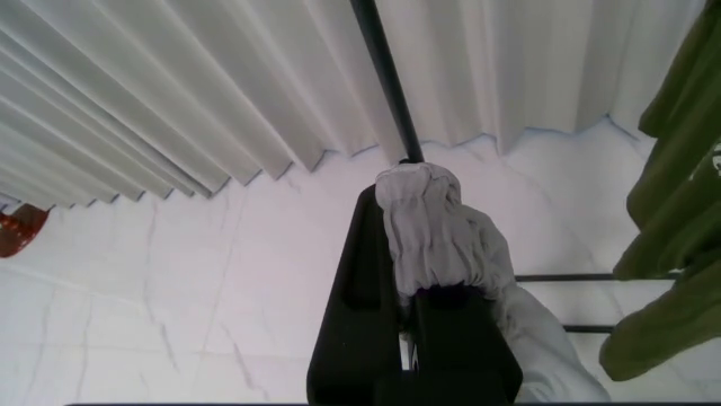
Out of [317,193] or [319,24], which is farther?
[317,193]

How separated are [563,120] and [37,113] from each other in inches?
75.34

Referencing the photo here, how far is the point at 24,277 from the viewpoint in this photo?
1.945 meters

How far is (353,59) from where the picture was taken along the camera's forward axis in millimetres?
1114

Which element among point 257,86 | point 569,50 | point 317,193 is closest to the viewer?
point 569,50

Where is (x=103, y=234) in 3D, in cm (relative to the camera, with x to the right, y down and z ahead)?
(-134.4, 15.9, 191.7)

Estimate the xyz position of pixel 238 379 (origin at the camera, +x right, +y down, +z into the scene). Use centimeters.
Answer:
(-41.1, 60.9, 125.8)

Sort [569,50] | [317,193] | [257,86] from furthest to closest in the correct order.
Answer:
[317,193] → [257,86] → [569,50]

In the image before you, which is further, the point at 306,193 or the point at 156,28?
the point at 306,193

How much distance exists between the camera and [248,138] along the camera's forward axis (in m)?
1.469

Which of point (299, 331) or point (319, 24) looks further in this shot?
point (299, 331)

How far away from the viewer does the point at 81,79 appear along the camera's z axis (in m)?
1.175

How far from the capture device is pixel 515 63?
1.022 m

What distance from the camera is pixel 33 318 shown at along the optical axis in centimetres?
174.4

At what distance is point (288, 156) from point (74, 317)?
1230 mm

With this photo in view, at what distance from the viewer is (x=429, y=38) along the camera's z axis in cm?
101.0

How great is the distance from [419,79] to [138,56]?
2.874 feet

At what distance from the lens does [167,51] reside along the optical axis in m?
1.107

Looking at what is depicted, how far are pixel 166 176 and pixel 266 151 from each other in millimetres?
540

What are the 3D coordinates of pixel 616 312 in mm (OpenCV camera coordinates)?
(707, 296, 978)

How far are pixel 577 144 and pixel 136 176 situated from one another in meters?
1.898

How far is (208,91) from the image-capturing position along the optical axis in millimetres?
1263

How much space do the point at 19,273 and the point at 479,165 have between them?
2444 millimetres
